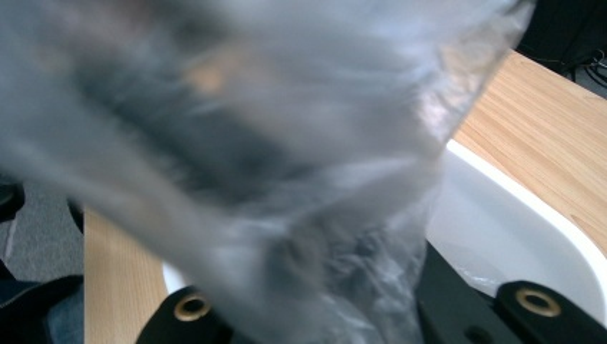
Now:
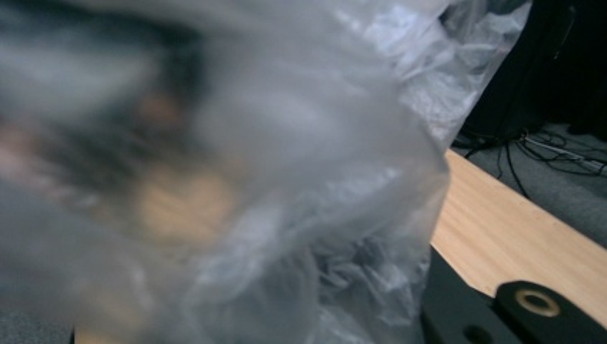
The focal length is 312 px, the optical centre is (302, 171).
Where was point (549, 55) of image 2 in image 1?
out of view
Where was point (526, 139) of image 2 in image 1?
[598, 64]
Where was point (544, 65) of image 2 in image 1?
out of view
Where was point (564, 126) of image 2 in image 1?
out of view
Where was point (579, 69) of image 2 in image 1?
out of view
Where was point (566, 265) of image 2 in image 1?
out of view
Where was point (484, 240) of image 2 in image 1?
[569, 160]
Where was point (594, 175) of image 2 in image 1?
out of view
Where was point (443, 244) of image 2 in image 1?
[513, 164]
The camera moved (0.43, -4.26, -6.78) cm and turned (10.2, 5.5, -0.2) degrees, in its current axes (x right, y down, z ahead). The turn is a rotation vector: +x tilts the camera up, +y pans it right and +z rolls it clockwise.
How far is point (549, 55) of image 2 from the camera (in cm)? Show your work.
Match in image 1: out of view, so can't triangulate
Depth ≈ 130.9 cm
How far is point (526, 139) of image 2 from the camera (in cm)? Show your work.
Match in image 1: (598, 64)
Lens distortion: small
With the camera's turn undone = (598, 64) rotated by (-10.2, -5.5, 0.2) degrees = (536, 130)
Parallax in x = 536 − 526 = 10 px
Pixels from centre = 536 − 302 = 234 px
Depth = (focal length × move right − pixels from centre × move ahead) ÷ parallax = (312 × 0.43 − 234 × (-6.78)) ÷ 10 = (134.16 − (-1586.52)) ÷ 10 = 1720.68 ÷ 10 = 172.1 cm
